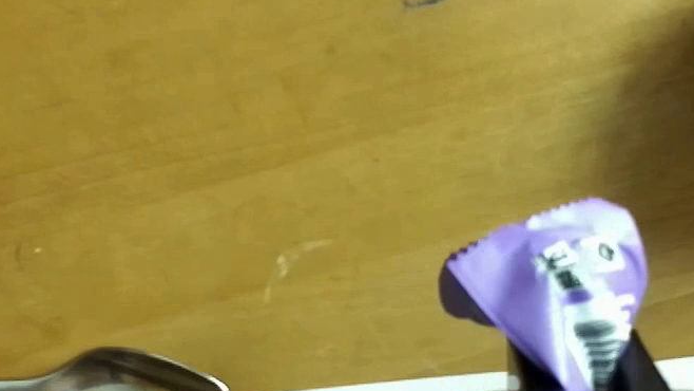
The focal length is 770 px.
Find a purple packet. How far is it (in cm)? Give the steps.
Position in the image: (547, 280)
Edge pixels: (521, 352), (637, 230)
Span in pixels = sqrt((637 - 521)**2 + (352 - 230)**2) = 168 px
Real span ~ 3.3 cm
Depth = focal length * real span / span in pixels = 770 * 3.3 / 168 = 15.1 cm
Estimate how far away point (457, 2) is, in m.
0.244
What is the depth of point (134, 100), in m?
0.246
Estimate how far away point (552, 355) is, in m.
0.140
